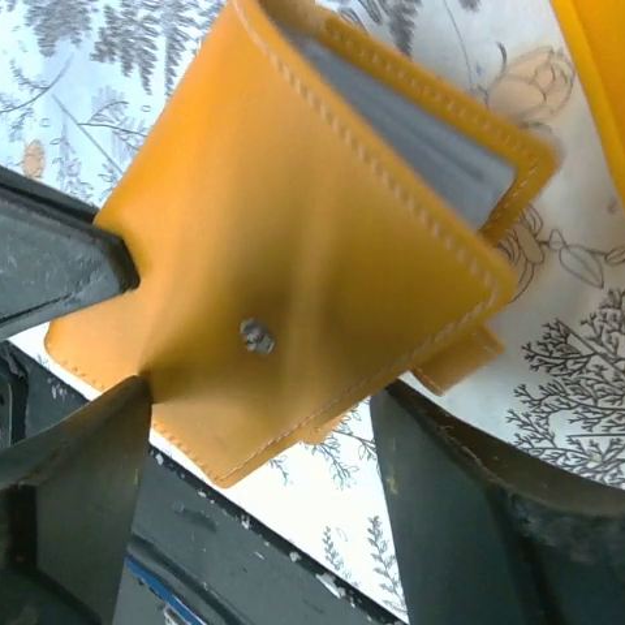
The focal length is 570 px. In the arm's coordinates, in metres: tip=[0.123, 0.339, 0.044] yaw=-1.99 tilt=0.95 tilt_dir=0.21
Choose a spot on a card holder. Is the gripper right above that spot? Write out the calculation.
Card holder: at (328, 182)
Going straight down, the gripper lands at: (260, 388)
Gap right in the picture ≈ 0.036 m
Gap up in the picture ≈ 0.049 m
Picture right, in the arm's axes = (cos(yaw), sin(yaw)) = (cos(-1.99), sin(-1.99)) = (-0.407, -0.913)
Picture up, in the arm's axes = (-sin(yaw), cos(yaw)) = (0.913, -0.407)
Move = gap right · picture right + gap up · picture up = 0.036 · (-0.407, -0.913) + 0.049 · (0.913, -0.407) = (0.030, -0.053) m
New position = tip + move = (0.123, 0.339) + (0.030, -0.053) = (0.153, 0.286) m
Distance to move = √(0.030² + (-0.053)²) = 0.061 m
Lined up (within 0.02 m)? 0.061 ≥ 0.02, so no
